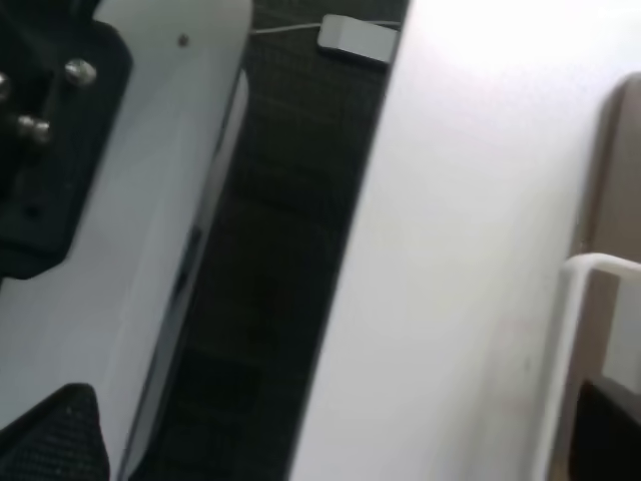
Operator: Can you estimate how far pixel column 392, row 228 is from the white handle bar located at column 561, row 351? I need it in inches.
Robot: Around 3.8 inches.
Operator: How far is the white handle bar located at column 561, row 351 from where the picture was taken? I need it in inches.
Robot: Around 8.4 inches.
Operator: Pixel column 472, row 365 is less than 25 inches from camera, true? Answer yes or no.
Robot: Yes.
